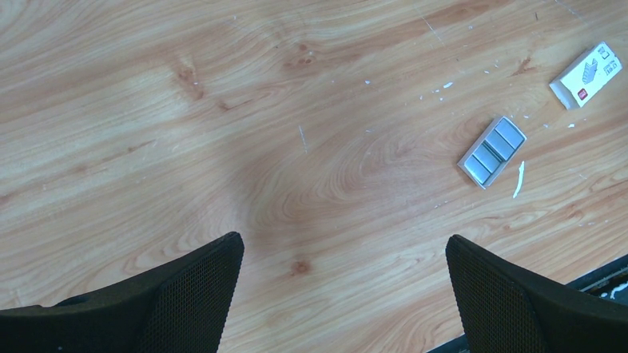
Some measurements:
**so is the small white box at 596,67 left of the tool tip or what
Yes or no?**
No.

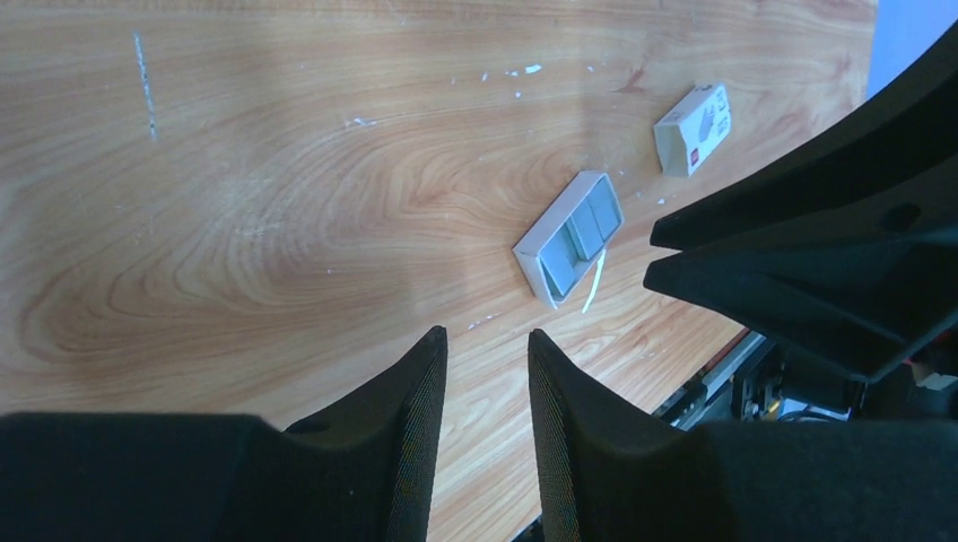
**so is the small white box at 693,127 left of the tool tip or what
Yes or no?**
No.

